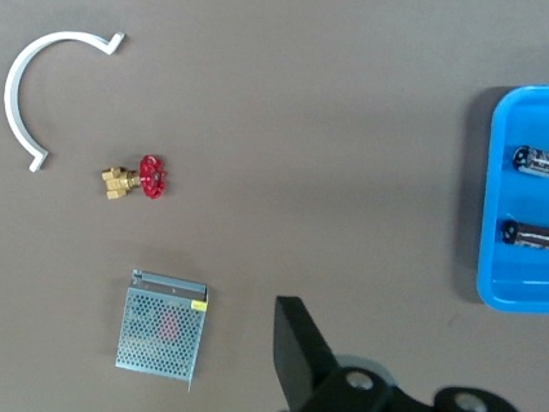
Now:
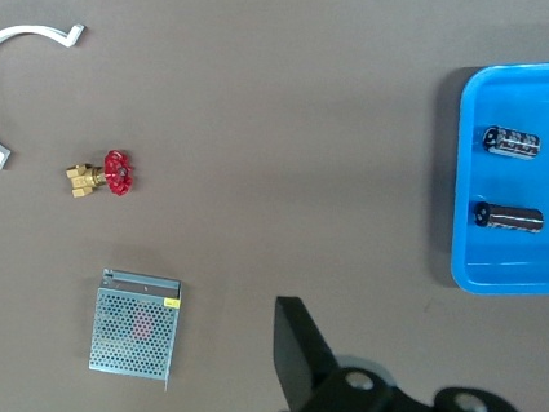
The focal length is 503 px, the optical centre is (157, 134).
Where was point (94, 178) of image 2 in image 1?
[129, 181]
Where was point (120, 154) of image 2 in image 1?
[155, 159]
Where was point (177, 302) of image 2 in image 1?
[204, 305]
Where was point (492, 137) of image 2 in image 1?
[522, 156]
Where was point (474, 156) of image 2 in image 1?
[504, 175]
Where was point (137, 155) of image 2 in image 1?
[170, 161]
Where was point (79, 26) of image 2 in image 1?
[120, 34]
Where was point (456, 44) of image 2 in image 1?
[489, 64]
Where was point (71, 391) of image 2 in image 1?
[96, 388]
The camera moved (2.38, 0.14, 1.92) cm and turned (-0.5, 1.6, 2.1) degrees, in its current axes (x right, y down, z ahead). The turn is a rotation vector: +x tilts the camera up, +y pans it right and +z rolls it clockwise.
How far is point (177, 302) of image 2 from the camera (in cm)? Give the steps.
Match in image 1: (204, 305)
Lens distortion: small
With the camera's turn undone = (204, 305) rotated by (0.5, -1.6, -2.1) degrees = (196, 298)
Shift in x = 196 - 177 = 19 px
Pixels from centre = 196 - 157 = 39 px
Depth = (focal length * move right - pixels from centre * move ahead) / shift = (503 * 2.38 - 39 * 1.92) / 19 = (1197.14 - 74.88) / 19 = 1122.26 / 19 = 59.1 cm
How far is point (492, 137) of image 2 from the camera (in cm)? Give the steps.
Match in image 1: (522, 156)
Lens distortion: small
With the camera's turn undone = (522, 156) rotated by (0.5, -1.6, -2.1) degrees = (501, 138)
Shift in x = 501 - 492 = 9 px, too small to triangulate
Depth by eye ≈ 54.8 cm
